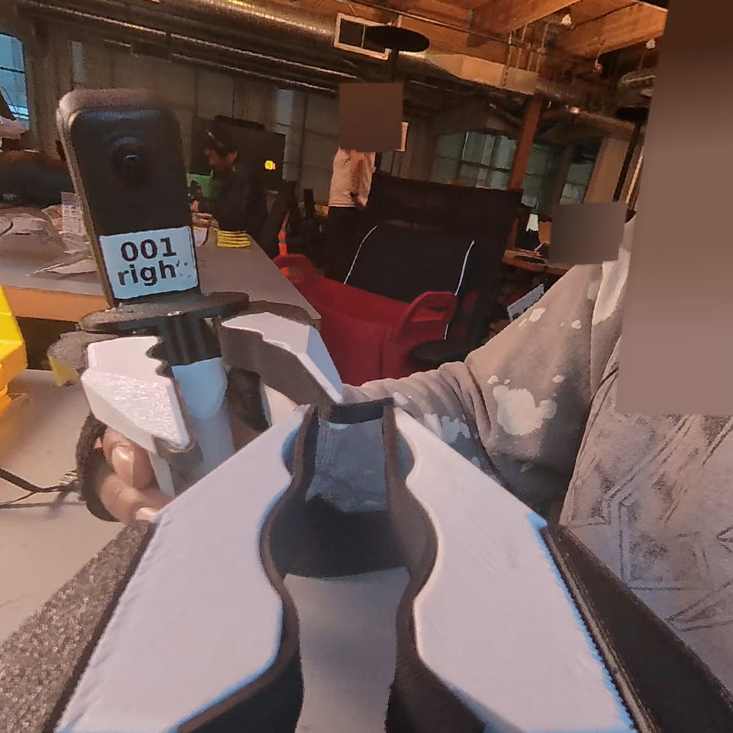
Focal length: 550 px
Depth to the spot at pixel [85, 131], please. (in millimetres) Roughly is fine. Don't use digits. Two hundred thirty-two millimetres
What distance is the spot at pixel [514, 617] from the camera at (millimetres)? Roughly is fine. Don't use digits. Seventy-three millimetres
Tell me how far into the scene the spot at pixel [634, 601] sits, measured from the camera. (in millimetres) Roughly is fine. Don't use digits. Seventy-seven millimetres
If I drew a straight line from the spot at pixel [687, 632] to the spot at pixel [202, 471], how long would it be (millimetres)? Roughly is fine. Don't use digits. Two hundred thirty-three millimetres
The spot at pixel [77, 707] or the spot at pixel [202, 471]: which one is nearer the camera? The spot at pixel [77, 707]
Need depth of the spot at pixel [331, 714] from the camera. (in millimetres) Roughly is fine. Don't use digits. Two hundred forty-five millimetres
